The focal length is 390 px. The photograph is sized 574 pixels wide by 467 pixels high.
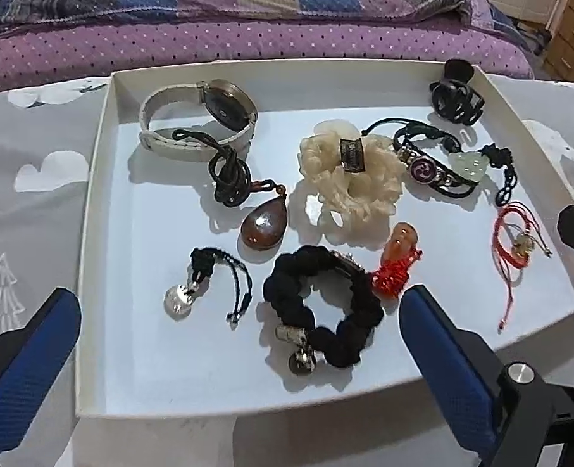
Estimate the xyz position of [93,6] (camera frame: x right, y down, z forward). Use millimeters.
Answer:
(-501, -592, 814)

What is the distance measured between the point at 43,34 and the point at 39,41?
0.028m

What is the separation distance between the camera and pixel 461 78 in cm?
30.3

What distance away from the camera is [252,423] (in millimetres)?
176

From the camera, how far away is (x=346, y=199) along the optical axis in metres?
0.242

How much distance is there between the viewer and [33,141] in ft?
0.818

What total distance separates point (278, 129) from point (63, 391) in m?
0.227

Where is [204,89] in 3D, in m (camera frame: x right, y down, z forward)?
(-0.055, -0.098, 0.249)

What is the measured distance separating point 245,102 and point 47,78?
85.0 centimetres

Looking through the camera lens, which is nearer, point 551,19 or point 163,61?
point 163,61

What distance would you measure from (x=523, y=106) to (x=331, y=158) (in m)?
0.263

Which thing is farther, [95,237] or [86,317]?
[95,237]

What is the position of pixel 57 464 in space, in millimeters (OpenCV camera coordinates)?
(-107, 120, 145)

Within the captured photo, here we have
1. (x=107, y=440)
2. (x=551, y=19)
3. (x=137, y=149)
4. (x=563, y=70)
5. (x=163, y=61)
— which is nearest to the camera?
(x=107, y=440)

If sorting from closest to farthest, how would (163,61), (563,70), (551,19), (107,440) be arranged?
(107,440)
(163,61)
(563,70)
(551,19)

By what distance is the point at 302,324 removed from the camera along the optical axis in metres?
0.189

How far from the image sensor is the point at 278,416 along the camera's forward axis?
0.588 feet

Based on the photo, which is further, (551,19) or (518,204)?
(551,19)

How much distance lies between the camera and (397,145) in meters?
0.271

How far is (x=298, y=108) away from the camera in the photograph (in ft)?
0.983

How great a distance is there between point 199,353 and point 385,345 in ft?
0.324

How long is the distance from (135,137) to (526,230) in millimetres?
297

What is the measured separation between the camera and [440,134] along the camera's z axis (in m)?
0.293
